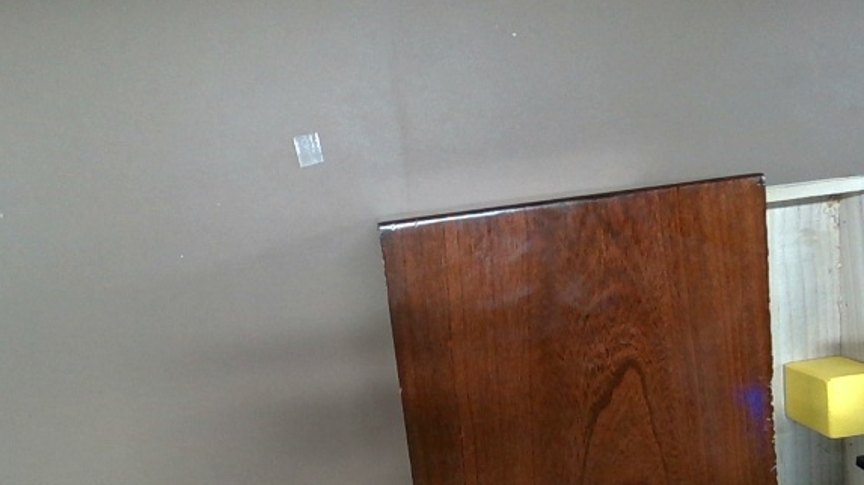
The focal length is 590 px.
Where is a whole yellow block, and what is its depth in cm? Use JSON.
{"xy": [825, 386], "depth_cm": 44.8}
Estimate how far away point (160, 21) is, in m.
0.556
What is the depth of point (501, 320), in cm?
38.6
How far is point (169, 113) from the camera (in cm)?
56.8
